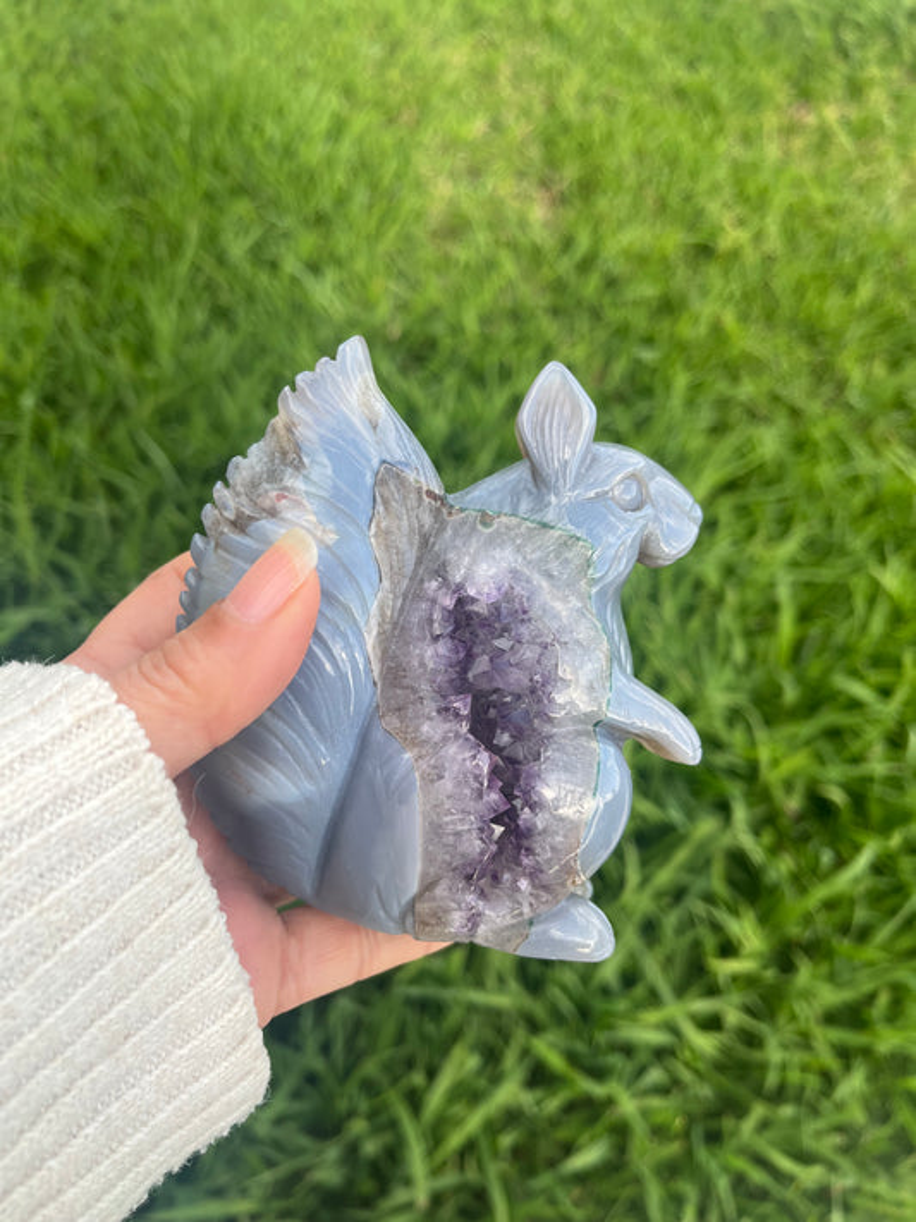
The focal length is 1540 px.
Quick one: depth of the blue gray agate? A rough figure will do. I'd estimate 354 mm.
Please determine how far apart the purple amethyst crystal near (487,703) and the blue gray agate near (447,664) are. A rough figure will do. Around 13 mm, point to point.
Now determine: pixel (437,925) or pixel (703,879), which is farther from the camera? Farther: pixel (703,879)
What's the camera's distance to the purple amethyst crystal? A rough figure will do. Somewhere near 356 mm.
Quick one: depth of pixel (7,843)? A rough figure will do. Estimated at 315 mm.
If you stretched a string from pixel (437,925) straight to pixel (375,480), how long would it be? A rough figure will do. approx 105 mm
